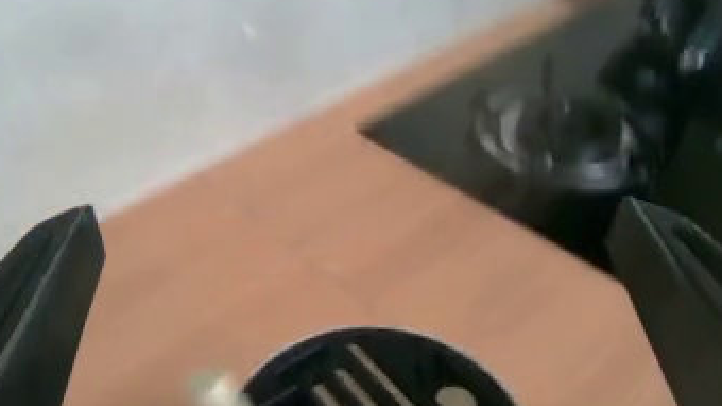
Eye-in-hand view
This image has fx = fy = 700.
- Tell me the depth offset from the spot at pixel (187, 317) to the spot at pixel (466, 213). I need it in centimetres. Round it.
- 15 cm behind.
- The spot at pixel (563, 92) or the spot at pixel (557, 296), which one's closer?
- That's the spot at pixel (557, 296).
- The spot at pixel (413, 307) — depth? I need it in centimetres. Round it.
- Around 65 cm.
- In the actual world, the spot at pixel (563, 92) is how far from the spot at pixel (557, 296)? I need it in centimetres. Round it.
- Around 40 cm.
